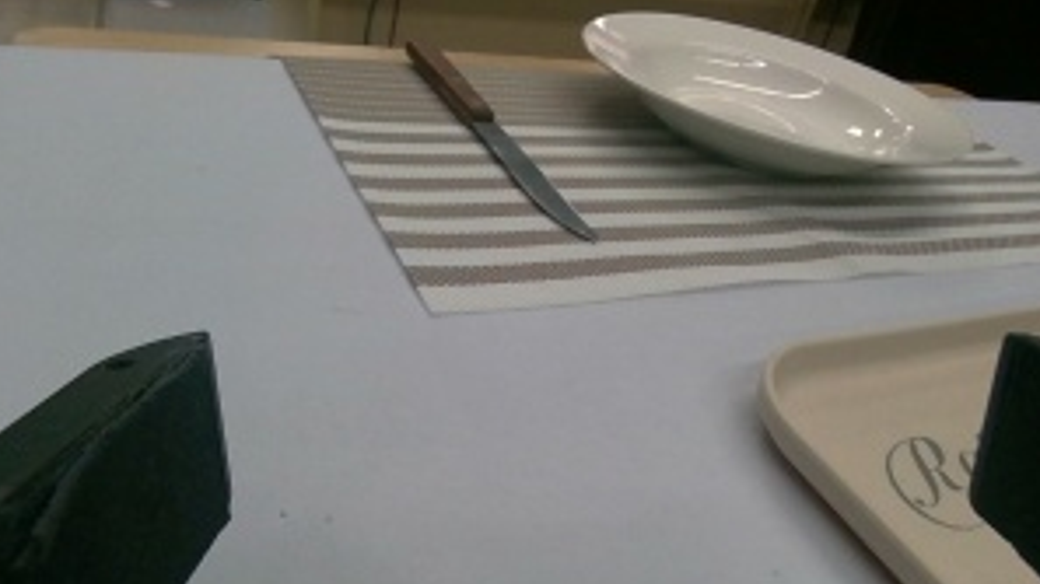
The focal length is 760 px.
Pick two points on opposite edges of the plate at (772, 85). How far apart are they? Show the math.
Real span ~ 19.1 cm
Opposite edges: (588, 50), (962, 157)
Apparent span = sqrt((962 - 588)**2 + (157 - 50)**2) = 389 px
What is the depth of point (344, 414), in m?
0.193
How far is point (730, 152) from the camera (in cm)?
37.0
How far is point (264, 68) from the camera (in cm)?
37.6
